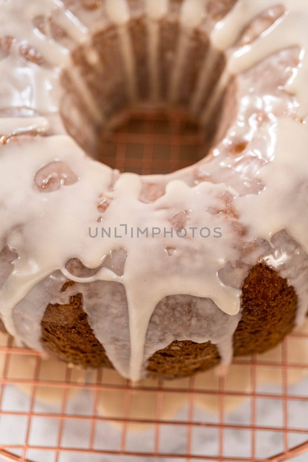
A gripper closing on the center hole of bundt cake near (143, 98) needs an opening of about 8.5 centimeters.
